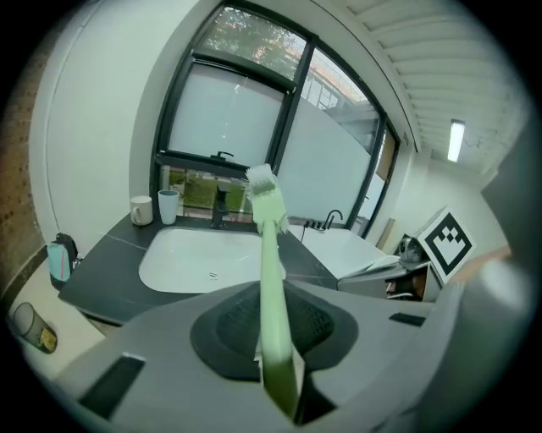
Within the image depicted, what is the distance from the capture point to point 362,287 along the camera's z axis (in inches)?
5.58

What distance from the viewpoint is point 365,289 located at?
139 mm

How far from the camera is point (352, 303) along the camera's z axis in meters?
0.060

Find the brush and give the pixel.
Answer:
[268,254]

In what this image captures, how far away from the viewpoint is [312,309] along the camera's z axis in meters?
0.067

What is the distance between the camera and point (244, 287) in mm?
92

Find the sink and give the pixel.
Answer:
(190, 259)

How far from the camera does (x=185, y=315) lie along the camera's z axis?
0.050 m
